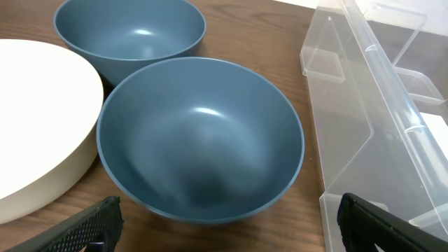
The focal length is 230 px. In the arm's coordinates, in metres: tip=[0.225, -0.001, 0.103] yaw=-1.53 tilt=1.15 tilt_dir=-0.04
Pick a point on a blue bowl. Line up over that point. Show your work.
Blue bowl: pixel (199, 136)
Spot straight below the gripper: below the image
Gap right in the image ≈ -0.008 m
Gap up in the image ≈ 0.117 m
Image right, in the arm's axes = (cos(yaw), sin(yaw)) = (cos(-1.53), sin(-1.53)) = (0.041, -0.999)
Image up, in the arm's axes = (-sin(yaw), cos(yaw)) = (0.999, 0.041)
Move = gap right × image right + gap up × image up = -0.008 × (0.041, -0.999) + 0.117 × (0.999, 0.041) = (0.117, 0.013) m
New position = tip + move = (0.225, -0.001) + (0.117, 0.013) = (0.342, 0.012) m
Distance to move = √(0.117² + 0.013²) = 0.118 m
Lined up before the move (within 0.02 m)? 0.118 ≥ 0.02, so no
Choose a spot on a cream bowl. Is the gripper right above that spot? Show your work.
Cream bowl: pixel (35, 119)
Spot straight below the gripper: below the image
Gap right in the image ≈ -0.180 m
Gap up in the image ≈ 0.118 m
Image right, in the arm's axes = (cos(yaw), sin(yaw)) = (cos(-1.53), sin(-1.53)) = (0.041, -0.999)
Image up, in the arm's axes = (-sin(yaw), cos(yaw)) = (0.999, 0.041)
Move = gap right × image right + gap up × image up = -0.180 × (0.041, -0.999) + 0.118 × (0.999, 0.041) = (0.111, 0.185) m
New position = tip + move = (0.225, -0.001) + (0.111, 0.185) = (0.336, 0.184) m
Distance to move = √(0.111² + 0.185²) = 0.216 m
Lined up (within 0.02 m)? 0.216 ≥ 0.02, so no
